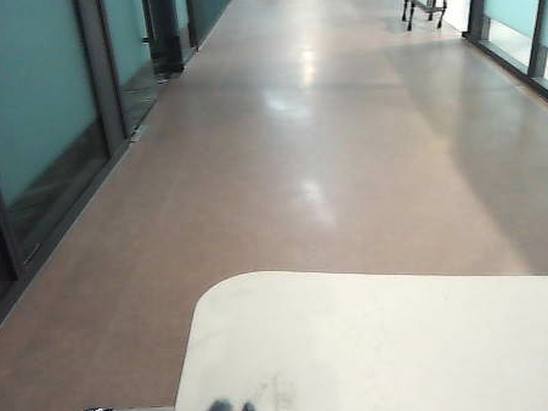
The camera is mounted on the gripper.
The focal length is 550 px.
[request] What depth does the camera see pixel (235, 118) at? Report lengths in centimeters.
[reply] 308cm.
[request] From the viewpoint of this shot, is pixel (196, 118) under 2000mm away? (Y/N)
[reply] N
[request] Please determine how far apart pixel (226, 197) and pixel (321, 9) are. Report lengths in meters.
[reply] It comes to 4.08m.
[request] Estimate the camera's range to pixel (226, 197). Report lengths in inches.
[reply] Pixel (226, 197) sits about 88in away.
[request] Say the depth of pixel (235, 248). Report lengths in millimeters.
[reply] 1879mm.
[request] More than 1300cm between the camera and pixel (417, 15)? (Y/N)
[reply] N
